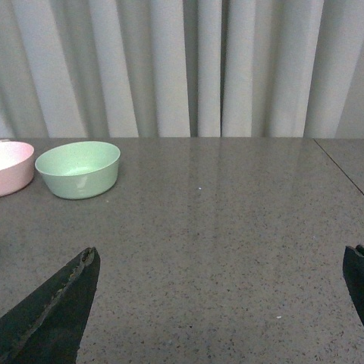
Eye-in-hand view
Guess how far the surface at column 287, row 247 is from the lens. 331mm
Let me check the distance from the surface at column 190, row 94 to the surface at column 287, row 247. 394mm
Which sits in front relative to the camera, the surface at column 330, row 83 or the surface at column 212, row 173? the surface at column 212, row 173
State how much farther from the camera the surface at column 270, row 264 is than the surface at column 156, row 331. 62mm
